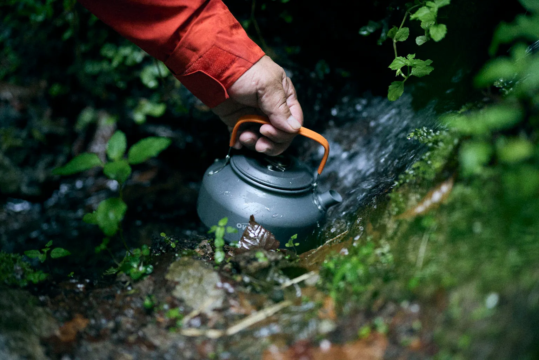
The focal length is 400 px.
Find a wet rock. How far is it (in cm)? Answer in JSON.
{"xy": [196, 284], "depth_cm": 37.8}
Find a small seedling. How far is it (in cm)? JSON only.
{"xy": [116, 204], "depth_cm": 37.0}
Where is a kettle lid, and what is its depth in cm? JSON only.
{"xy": [273, 170], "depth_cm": 51.3}
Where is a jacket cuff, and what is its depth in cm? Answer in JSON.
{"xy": [213, 71], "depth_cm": 48.7}
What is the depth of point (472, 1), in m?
0.548
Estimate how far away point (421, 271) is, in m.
0.320
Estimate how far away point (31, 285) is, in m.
0.400
